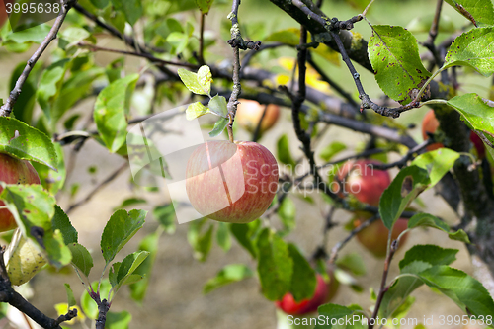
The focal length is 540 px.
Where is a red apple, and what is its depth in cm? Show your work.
Pixel: (231, 180)
Edges: (186, 180), (277, 181)
Apparent size = sqrt((277 - 186)^2 + (181 - 180)^2) = 91 px
Physical size ≈ 6.9 cm
Distance from the camera = focal length * physical size / apparent size = 540 * 6.9 / 91 = 40.9 cm
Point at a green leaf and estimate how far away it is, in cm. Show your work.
Pixel: (114, 111)
Edges: (109, 149), (122, 78)
Apparent size = sqrt((122 - 109)^2 + (149 - 78)^2) = 72 px
Physical size ≈ 7.1 cm
Distance from the camera = focal length * physical size / apparent size = 540 * 7.1 / 72 = 53.2 cm
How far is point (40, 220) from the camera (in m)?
0.340
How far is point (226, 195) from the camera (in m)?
0.412
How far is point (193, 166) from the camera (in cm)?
41.4
